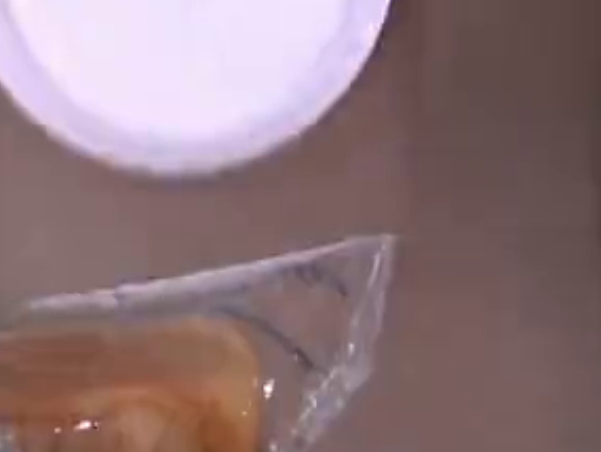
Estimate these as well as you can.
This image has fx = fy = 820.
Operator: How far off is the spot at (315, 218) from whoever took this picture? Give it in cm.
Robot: about 35.9 cm
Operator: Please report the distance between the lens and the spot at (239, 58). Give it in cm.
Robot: about 34.6 cm
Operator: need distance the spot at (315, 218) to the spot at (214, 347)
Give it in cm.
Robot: about 21.8 cm
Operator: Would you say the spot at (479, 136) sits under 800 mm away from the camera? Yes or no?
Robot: yes
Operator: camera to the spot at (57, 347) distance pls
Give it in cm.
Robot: about 13.6 cm
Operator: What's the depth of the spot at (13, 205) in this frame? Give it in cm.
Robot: about 35.5 cm
